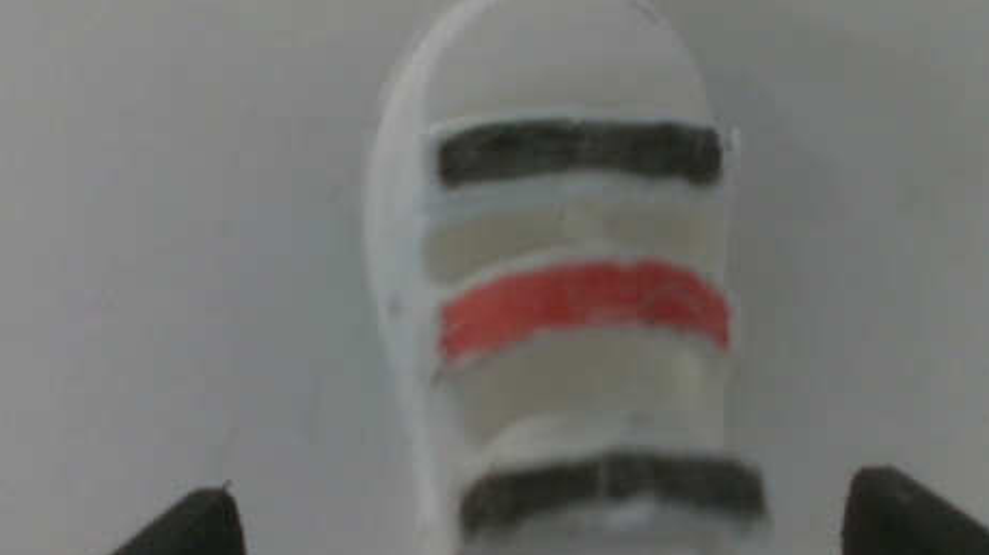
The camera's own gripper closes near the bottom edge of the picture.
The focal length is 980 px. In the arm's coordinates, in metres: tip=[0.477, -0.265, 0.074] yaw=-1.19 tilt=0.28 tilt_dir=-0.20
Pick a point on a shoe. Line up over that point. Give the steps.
Shoe: pixel (571, 320)
Going straight down, the gripper lands at: (538, 499)
Error right in the picture ≈ 0.007 m
Error up in the picture ≈ 0.023 m
Picture right, in the arm's axes = (cos(yaw), sin(yaw)) = (cos(-1.19), sin(-1.19)) = (0.372, -0.928)
Picture up, in the arm's axes = (-sin(yaw), cos(yaw)) = (0.928, 0.372)
Move = error right · picture right + error up · picture up = 0.007 · (0.372, -0.928) + 0.023 · (0.928, 0.372) = (0.024, 0.002) m
Target = tip + move = (0.477, -0.265) + (0.024, 0.002) = (0.501, -0.263) m
Length of the move = √(0.024² + 0.002²) = 0.024 m
Lined up to begin with (within 0.02 m)? 0.024 ≥ 0.02, so no
